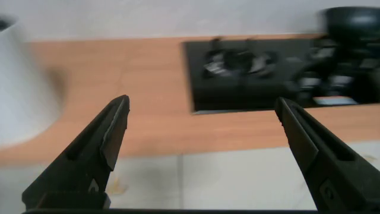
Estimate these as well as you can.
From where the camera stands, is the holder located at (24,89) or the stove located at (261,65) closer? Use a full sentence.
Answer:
In this photo, of the holder located at (24,89) and the stove located at (261,65), the one closer to the camera is the holder.
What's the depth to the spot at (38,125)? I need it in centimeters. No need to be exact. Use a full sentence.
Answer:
The z-distance from the camera to the spot at (38,125) is 39 centimeters.
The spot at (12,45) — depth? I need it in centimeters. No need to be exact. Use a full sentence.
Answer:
From where the picture was taken, the spot at (12,45) is about 31 centimeters away.
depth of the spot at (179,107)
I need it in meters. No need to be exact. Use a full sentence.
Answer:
The camera sees the spot at (179,107) at a depth of 0.44 meters.
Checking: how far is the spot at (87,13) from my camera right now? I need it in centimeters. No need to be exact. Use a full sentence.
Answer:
The distance from the camera to the spot at (87,13) is 75 centimeters.
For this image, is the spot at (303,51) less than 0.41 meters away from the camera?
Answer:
No.
